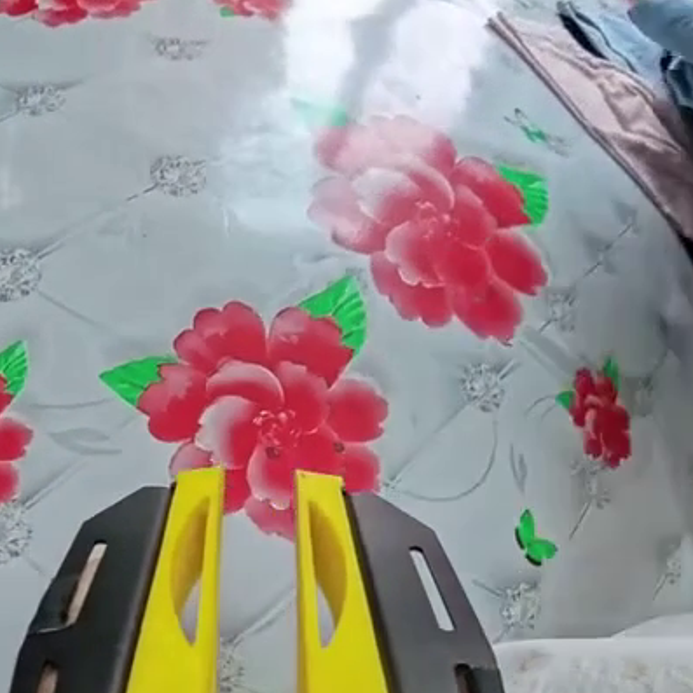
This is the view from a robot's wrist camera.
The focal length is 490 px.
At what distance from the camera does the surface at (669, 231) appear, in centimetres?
67 centimetres
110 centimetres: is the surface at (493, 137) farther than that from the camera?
No
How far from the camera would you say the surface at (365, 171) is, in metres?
0.42 metres
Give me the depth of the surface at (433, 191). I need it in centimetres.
44 centimetres
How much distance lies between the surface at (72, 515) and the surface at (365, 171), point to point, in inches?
14 inches
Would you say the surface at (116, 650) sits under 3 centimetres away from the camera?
No
